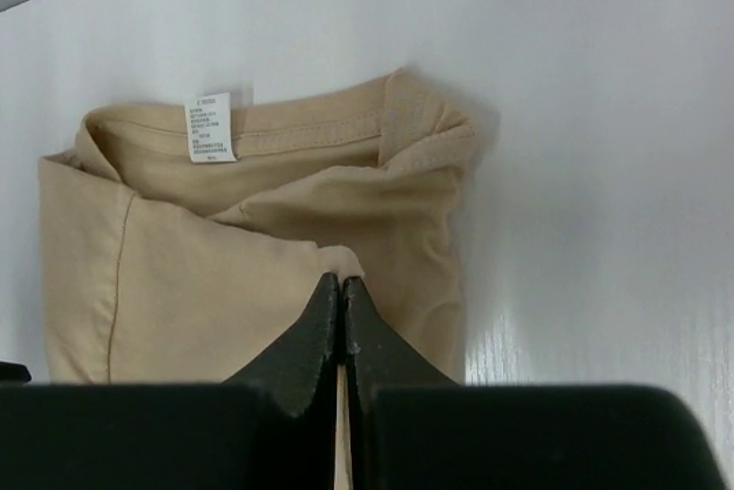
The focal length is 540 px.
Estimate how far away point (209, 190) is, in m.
0.257
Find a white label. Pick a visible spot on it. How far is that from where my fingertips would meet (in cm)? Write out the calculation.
Where the fingertips would meet: pixel (341, 287), depth ≈ 14.9 cm
White label: pixel (210, 128), depth ≈ 25.5 cm
Forward = object depth − fingertip depth = 25.5 − 14.9 = 10.6 cm
Right of the fingertips ≈ -6.3 cm
Down from the fingertips ≈ -6.0 cm
Total distance = √(forward² + right² + down²) = √(10.6² + (-6.3)² + (-6.0)²) = 13.7 cm
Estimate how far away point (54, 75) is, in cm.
33.9
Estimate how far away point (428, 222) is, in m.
0.203
